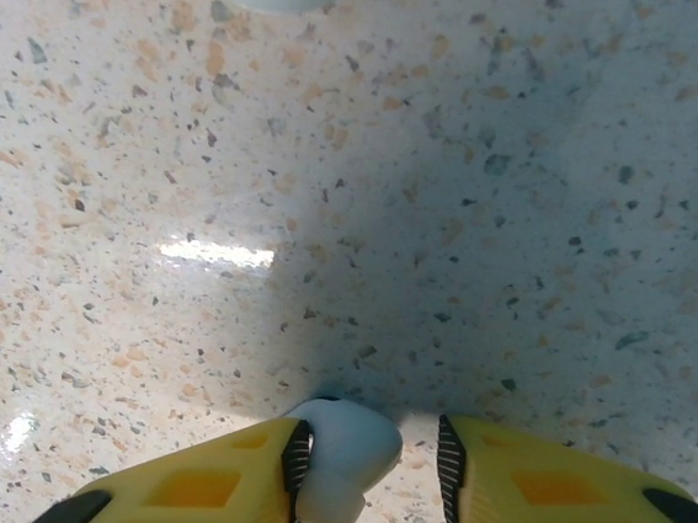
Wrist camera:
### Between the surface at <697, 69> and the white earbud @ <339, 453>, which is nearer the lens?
the surface at <697, 69>

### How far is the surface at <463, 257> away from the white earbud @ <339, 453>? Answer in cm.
3.9 centimeters

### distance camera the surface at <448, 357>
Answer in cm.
8.5 centimeters

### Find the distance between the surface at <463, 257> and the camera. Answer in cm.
7.6 centimeters

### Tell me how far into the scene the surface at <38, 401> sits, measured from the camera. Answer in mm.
115 millimeters

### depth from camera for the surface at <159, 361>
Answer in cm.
10.1 centimeters

